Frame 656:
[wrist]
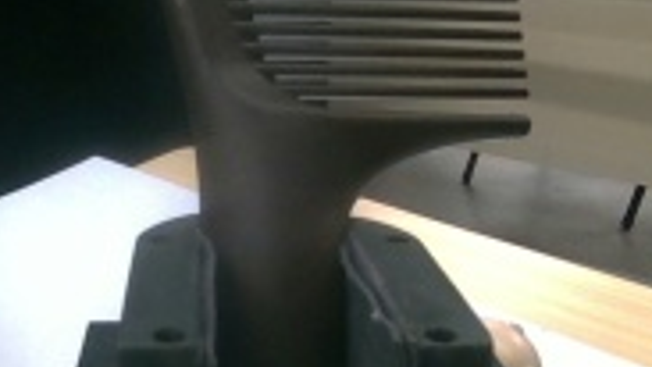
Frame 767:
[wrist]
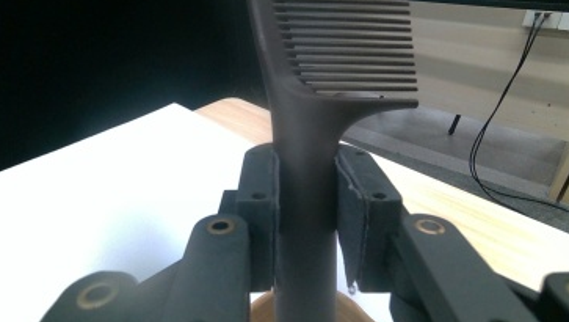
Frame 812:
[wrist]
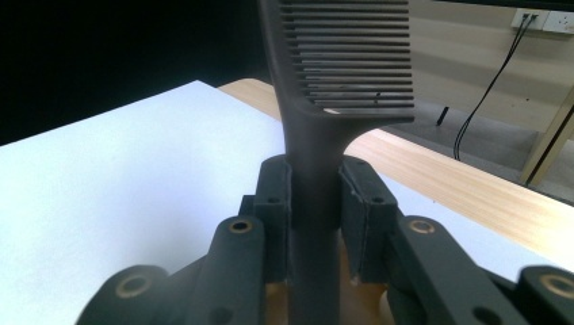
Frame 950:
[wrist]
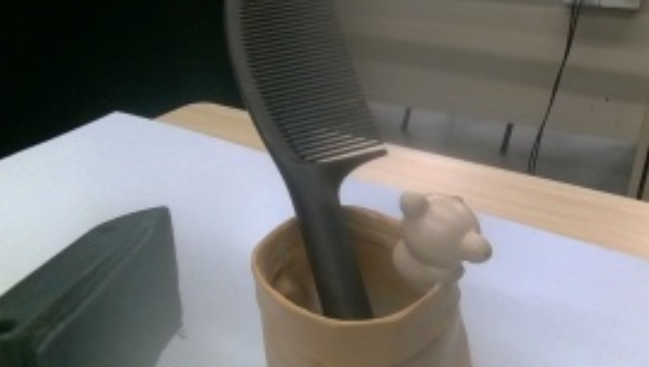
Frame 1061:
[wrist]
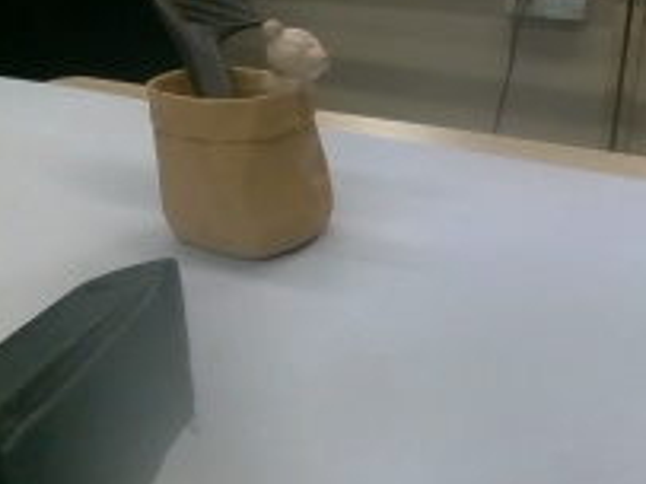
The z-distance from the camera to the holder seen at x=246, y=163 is 0.32 m.
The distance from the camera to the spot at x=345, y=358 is 0.27 m.
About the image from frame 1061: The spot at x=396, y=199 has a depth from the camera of 0.40 m.
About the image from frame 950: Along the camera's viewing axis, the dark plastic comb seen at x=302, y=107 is 0.22 m out.
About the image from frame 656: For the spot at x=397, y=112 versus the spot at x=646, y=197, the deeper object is the spot at x=646, y=197.
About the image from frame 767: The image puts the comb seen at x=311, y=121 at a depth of 0.09 m.
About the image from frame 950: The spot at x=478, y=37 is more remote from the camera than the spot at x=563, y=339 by 1.16 m.
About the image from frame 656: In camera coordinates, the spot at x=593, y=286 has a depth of 0.48 m.
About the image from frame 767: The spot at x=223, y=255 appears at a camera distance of 0.06 m.
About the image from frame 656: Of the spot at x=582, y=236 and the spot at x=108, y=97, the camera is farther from the spot at x=582, y=236.
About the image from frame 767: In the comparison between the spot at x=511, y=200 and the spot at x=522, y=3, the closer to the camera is the spot at x=522, y=3.
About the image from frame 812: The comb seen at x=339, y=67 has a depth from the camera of 0.08 m.
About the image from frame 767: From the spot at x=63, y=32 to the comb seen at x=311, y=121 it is 1.07 m.
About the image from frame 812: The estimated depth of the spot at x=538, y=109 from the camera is 1.06 m.
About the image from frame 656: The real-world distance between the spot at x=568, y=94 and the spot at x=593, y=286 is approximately 1.13 m.
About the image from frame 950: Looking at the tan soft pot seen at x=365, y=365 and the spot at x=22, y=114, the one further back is the spot at x=22, y=114.
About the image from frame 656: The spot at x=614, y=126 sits 1.52 m from the camera.
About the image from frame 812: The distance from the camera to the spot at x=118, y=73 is 0.86 m.
